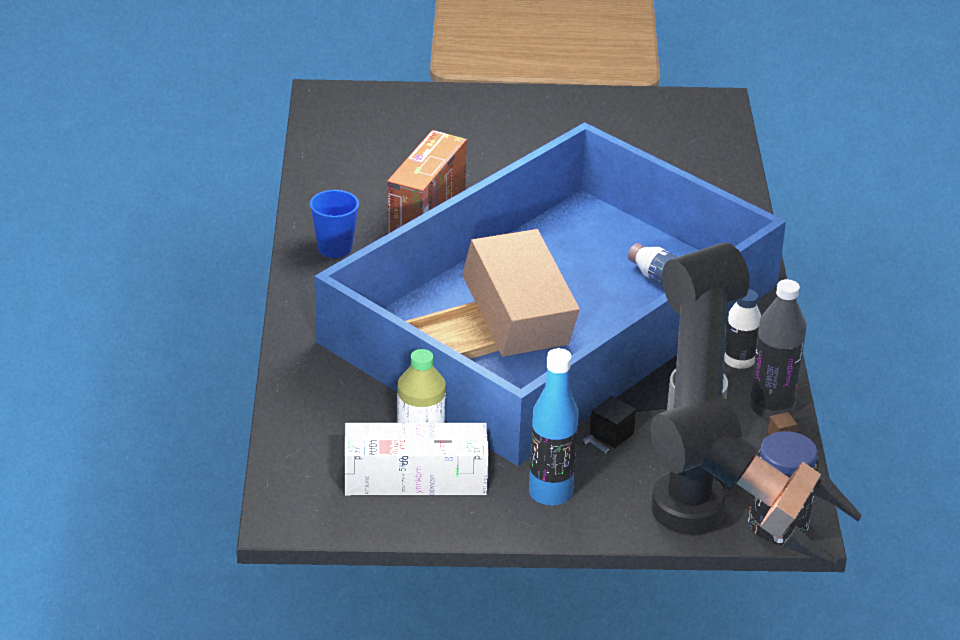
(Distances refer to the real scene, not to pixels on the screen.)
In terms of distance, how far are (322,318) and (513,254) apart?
29.6cm

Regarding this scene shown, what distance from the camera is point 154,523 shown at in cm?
372.8

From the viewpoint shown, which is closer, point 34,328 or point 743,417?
point 743,417

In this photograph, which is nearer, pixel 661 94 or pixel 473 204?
pixel 473 204

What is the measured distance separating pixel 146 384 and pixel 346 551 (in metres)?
1.321

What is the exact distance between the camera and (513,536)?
2.839 metres

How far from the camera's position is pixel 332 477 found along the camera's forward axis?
2.924 metres

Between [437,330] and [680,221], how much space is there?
458 mm

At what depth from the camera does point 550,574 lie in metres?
3.653

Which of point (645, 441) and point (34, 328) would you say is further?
point (34, 328)

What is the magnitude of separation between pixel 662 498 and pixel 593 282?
54.0cm

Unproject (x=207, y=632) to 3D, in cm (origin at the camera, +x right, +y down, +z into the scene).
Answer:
(-44.7, 51.2, 352.0)

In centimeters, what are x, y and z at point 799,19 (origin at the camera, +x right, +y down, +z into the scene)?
(78.1, -73.5, 525.3)

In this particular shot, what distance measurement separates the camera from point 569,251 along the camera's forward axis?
132.55 inches

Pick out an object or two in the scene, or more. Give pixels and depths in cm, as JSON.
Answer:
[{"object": "box", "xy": [426, 178], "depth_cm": 333.8}]

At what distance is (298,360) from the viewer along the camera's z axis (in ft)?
10.267

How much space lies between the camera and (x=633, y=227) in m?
3.426

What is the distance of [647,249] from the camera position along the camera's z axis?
329.8 centimetres
